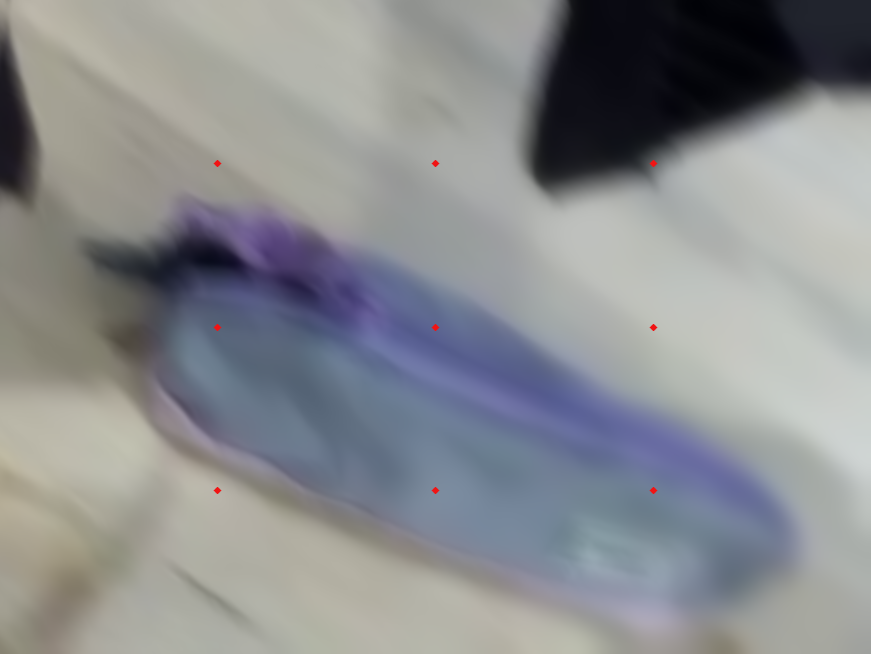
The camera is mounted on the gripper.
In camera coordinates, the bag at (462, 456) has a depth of 33 cm.
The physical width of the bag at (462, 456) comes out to 8 cm.
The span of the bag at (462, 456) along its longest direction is 22 cm.
